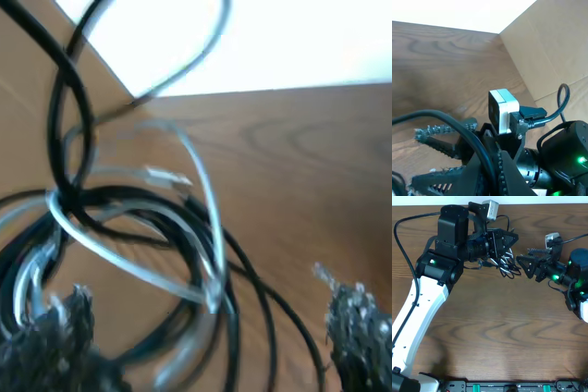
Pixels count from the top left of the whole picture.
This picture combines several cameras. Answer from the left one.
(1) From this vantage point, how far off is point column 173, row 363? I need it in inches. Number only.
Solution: 13.1
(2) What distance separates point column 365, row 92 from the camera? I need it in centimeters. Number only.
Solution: 43.4
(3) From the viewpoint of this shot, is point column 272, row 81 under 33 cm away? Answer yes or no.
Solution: no
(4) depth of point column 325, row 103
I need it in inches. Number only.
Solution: 18.3
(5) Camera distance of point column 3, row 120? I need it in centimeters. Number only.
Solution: 79.5
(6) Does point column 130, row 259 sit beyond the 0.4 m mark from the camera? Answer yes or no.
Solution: yes
